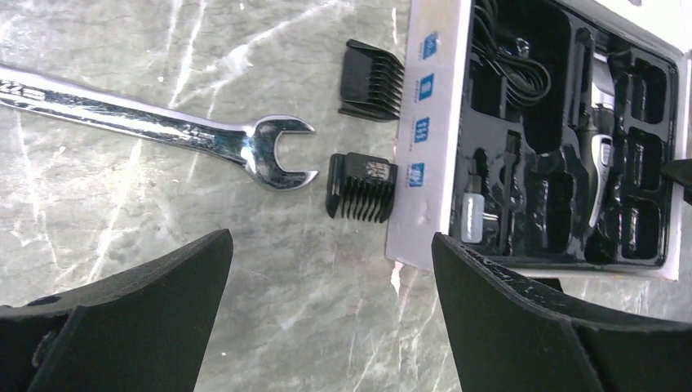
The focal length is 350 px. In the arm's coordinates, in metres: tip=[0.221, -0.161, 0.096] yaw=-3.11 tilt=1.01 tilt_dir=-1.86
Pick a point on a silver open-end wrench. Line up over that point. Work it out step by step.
Silver open-end wrench: pixel (34, 93)
Going straight down, the gripper lands at: (276, 230)
Gap right in the picture ≈ -0.125 m
Gap up in the picture ≈ 0.069 m
Picture right, in the arm's axes = (cos(yaw), sin(yaw)) = (cos(-3.11), sin(-3.11)) = (-1.000, -0.032)
Picture up, in the arm's axes = (-sin(yaw), cos(yaw)) = (0.032, -1.000)
Move = gap right × picture right + gap up × picture up = -0.125 × (-1.000, -0.032) + 0.069 × (0.032, -1.000) = (0.127, -0.065) m
New position = tip + move = (0.221, -0.161) + (0.127, -0.065) = (0.348, -0.226) m
Distance to move = √(0.127² + (-0.065)²) = 0.143 m
Lined up already (within 0.02 m)? 0.143 ≥ 0.02, so no
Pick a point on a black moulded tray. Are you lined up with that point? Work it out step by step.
Black moulded tray: pixel (626, 244)
Going straight down, the gripper lands at: (276, 230)
Gap right in the picture ≈ 0.287 m
Gap up in the picture ≈ -0.012 m
Picture right, in the arm's axes = (cos(yaw), sin(yaw)) = (cos(-3.11), sin(-3.11)) = (-1.000, -0.032)
Picture up, in the arm's axes = (-sin(yaw), cos(yaw)) = (0.032, -1.000)
Move = gap right × picture right + gap up × picture up = 0.287 × (-1.000, -0.032) + (-0.012) × (0.032, -1.000) = (-0.287, 0.003) m
New position = tip + move = (0.221, -0.161) + (-0.287, 0.003) = (-0.066, -0.158) m
Distance to move = √((-0.287)² + 0.003²) = 0.287 m
Lined up (within 0.02 m)? 0.287 ≥ 0.02, so no
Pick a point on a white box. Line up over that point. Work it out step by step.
White box: pixel (652, 26)
Going straight down, the gripper lands at: (276, 230)
Gap right in the picture ≈ 0.303 m
Gap up in the picture ≈ 0.175 m
Picture right, in the arm's axes = (cos(yaw), sin(yaw)) = (cos(-3.11), sin(-3.11)) = (-1.000, -0.032)
Picture up, in the arm's axes = (-sin(yaw), cos(yaw)) = (0.032, -1.000)
Move = gap right × picture right + gap up × picture up = 0.303 × (-1.000, -0.032) + 0.175 × (0.032, -1.000) = (-0.297, -0.185) m
New position = tip + move = (0.221, -0.161) + (-0.297, -0.185) = (-0.076, -0.346) m
Distance to move = √((-0.297)² + (-0.185)²) = 0.350 m
Lined up already (within 0.02 m)? 0.350 ≥ 0.02, so no
